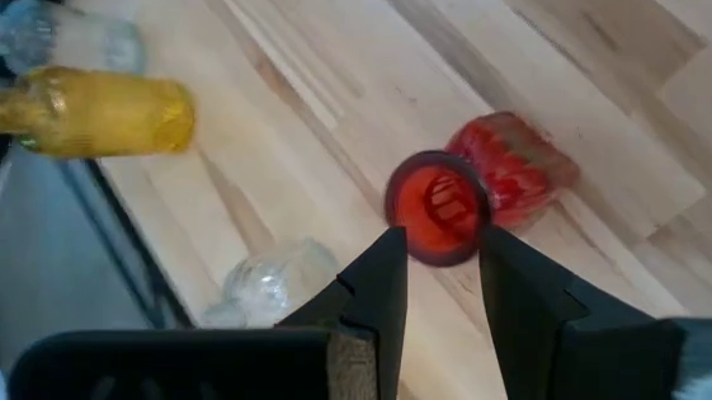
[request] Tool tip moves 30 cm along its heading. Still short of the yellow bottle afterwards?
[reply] nope
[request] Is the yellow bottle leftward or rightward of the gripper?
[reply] left
